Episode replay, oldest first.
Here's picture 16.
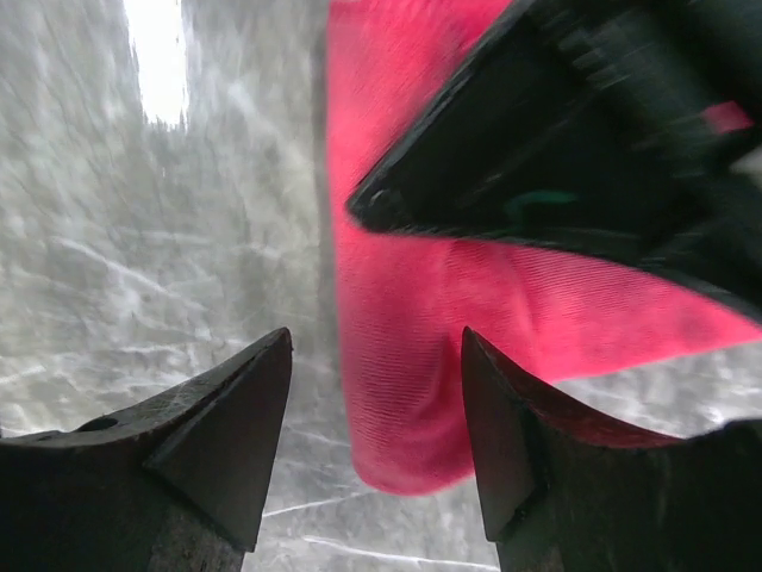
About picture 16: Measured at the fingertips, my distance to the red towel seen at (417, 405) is 2.5 centimetres.
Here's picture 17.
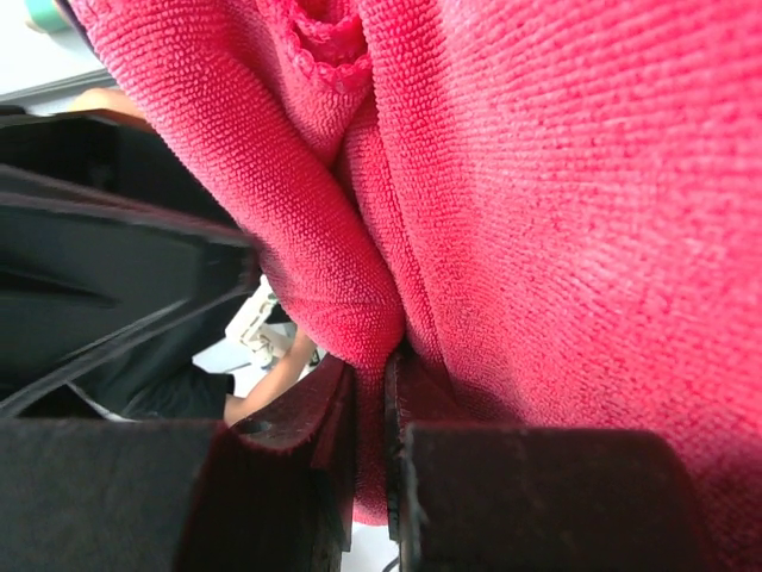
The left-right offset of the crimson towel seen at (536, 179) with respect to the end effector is 2.8 centimetres to the right.
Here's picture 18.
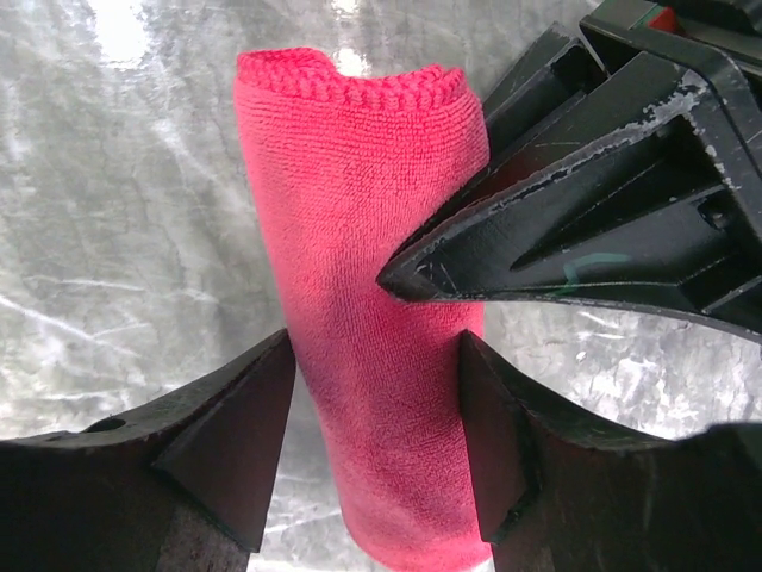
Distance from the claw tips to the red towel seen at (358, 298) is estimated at 2.6 centimetres.
